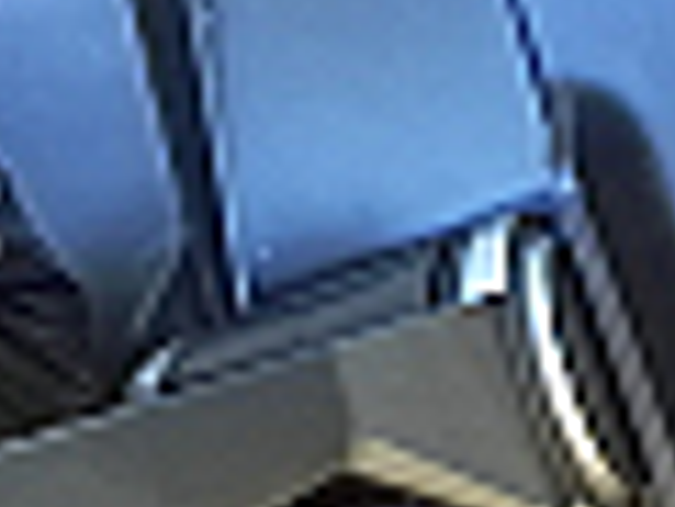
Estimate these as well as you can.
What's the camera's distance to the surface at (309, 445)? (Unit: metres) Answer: The depth is 0.251 m.
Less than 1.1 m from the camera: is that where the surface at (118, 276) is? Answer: Yes.
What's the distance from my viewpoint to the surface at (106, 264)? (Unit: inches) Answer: Its depth is about 21.9 in.
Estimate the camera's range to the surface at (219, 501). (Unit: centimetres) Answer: I'd estimate 21.9 cm.
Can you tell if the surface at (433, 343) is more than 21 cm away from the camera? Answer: Yes.
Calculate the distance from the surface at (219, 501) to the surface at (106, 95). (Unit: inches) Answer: roughly 15.2 in
